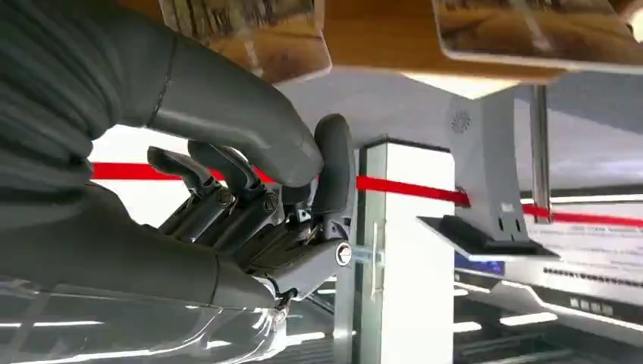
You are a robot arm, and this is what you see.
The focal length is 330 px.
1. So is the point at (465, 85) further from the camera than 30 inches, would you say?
Nope.
